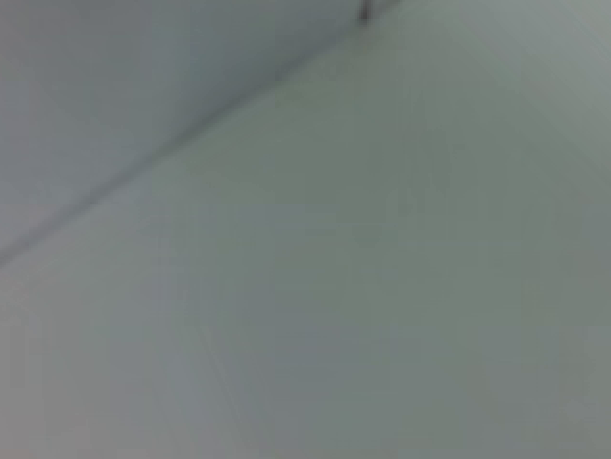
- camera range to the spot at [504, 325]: 37.6 cm
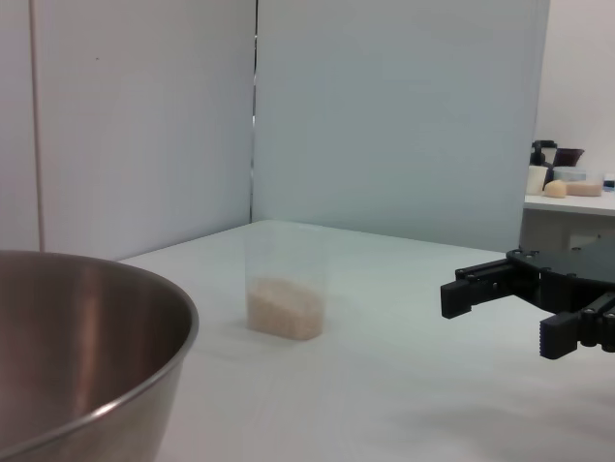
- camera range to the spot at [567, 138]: 224.7 cm
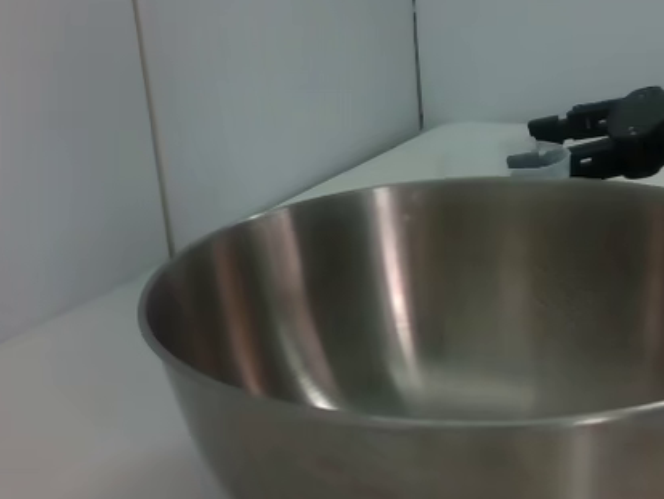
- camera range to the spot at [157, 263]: 64.0 cm
